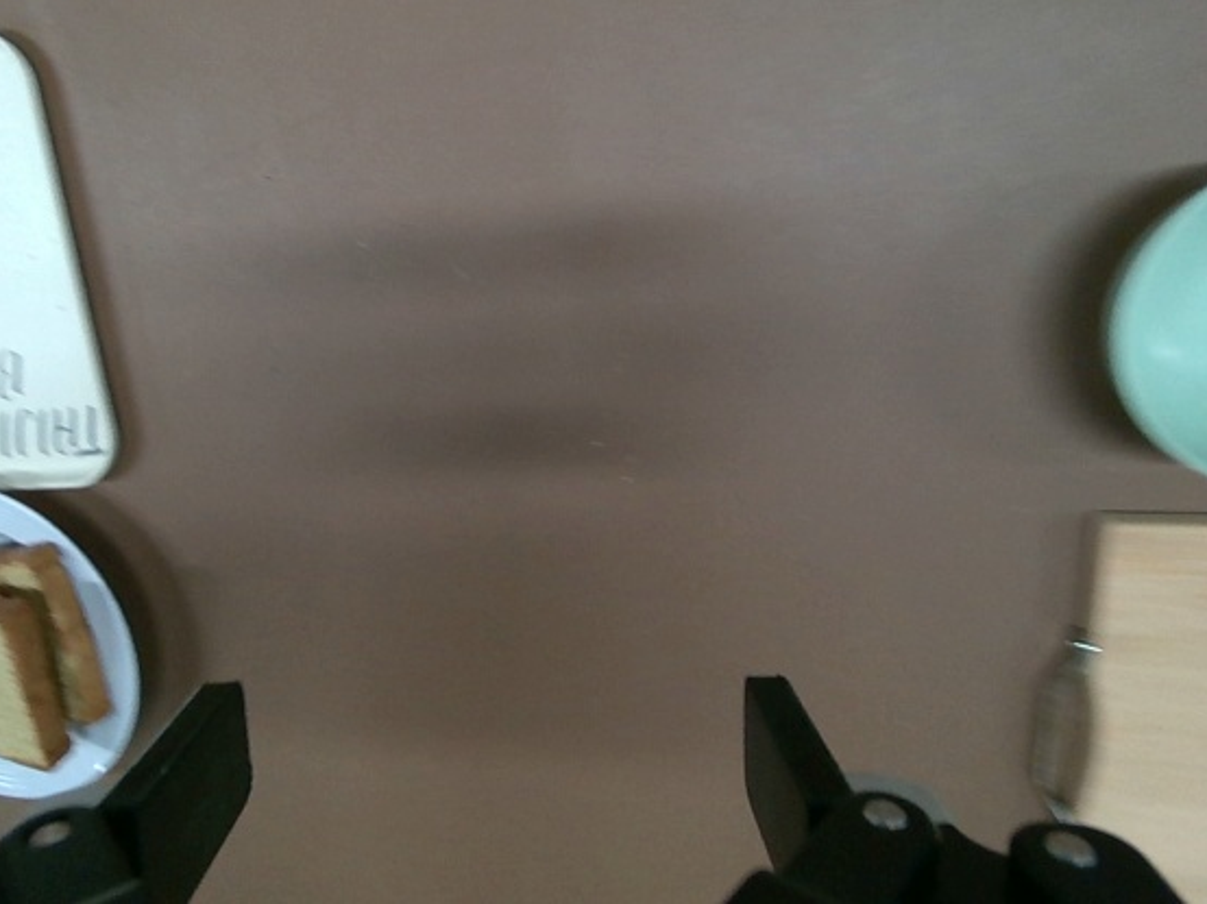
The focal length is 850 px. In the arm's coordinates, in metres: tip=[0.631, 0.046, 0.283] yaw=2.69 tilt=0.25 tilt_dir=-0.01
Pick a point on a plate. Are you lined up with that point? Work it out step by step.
Plate: pixel (118, 682)
Spot straight below the gripper: (653, 381)
Offset right in the image ≈ -0.316 m
Offset up in the image ≈ -0.192 m
Image right, in the arm's axes = (cos(yaw), sin(yaw)) = (cos(2.69), sin(2.69)) = (-0.900, 0.436)
Image up, in the arm's axes = (-sin(yaw), cos(yaw)) = (-0.436, -0.900)
Move = offset right × image right + offset up × image up = -0.316 × (-0.900, 0.436) + (-0.192) × (-0.436, -0.900) = (0.368, 0.035) m
New position = tip + move = (0.631, 0.046) + (0.368, 0.035) = (0.999, 0.081) m
Length of the move = √(0.368² + 0.035²) = 0.370 m
Lined up (within 0.02 m)? 0.370 ≥ 0.02, so no
